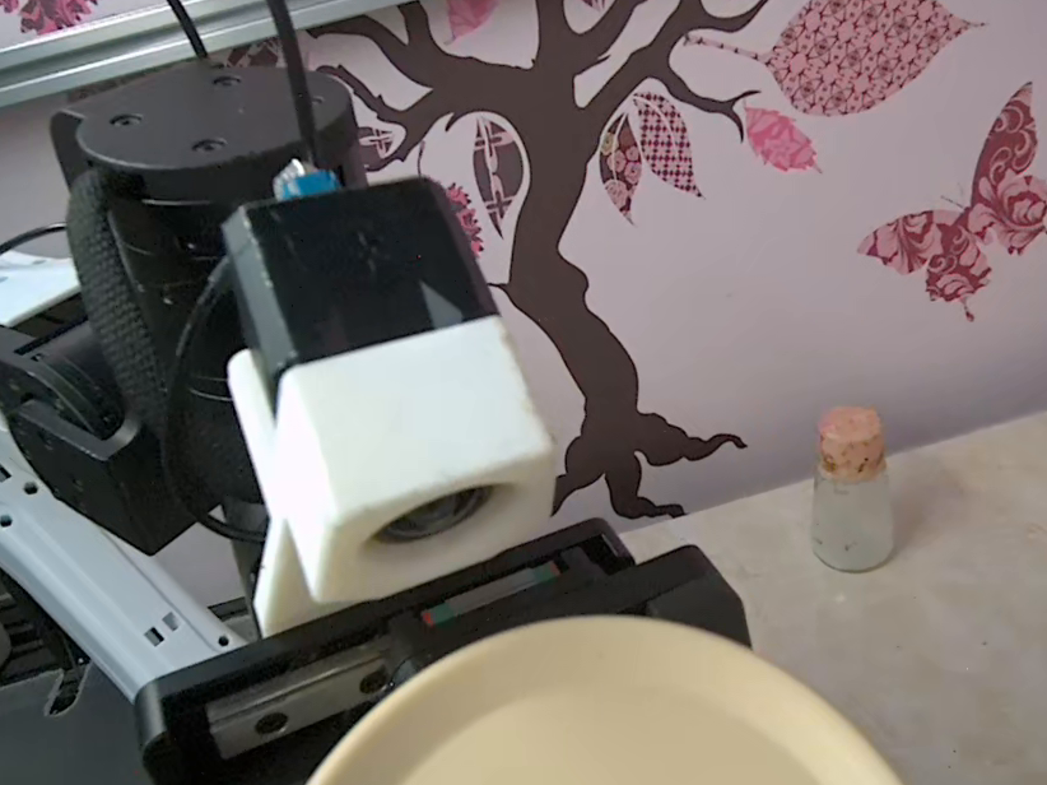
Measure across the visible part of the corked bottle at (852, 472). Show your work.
Physical span: about 12.2 cm
Endpoints: (852, 407), (852, 571)
Apparent span = 571 - 407 = 164 px
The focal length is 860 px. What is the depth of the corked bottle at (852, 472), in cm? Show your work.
Depth = focal length * physical span / apparent span = 860 * 12.2 / 164 = 64.0 cm
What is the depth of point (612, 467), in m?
0.80
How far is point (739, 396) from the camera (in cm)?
78.4
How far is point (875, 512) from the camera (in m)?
0.65
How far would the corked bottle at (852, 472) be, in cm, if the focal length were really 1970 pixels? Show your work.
Depth = focal length * physical span / apparent span = 1970 * 12.2 / 164 = 146.5 cm
